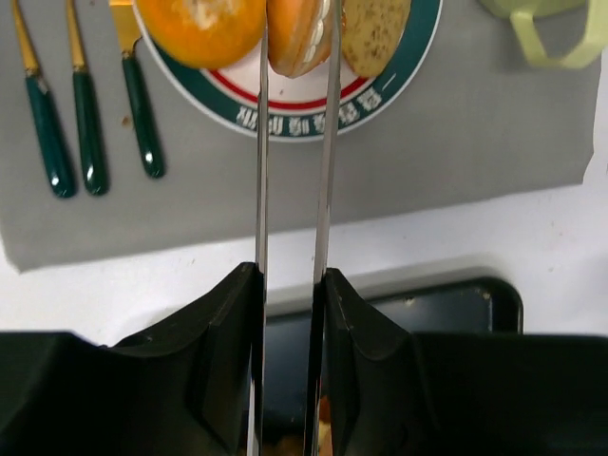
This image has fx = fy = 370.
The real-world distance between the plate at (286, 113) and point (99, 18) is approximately 137 millimeters.
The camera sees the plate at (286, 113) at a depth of 261 millimeters.
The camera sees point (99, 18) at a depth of 243 millimeters.
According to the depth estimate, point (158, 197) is 277 millimeters from the camera.
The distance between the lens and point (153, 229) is 283 millimeters.
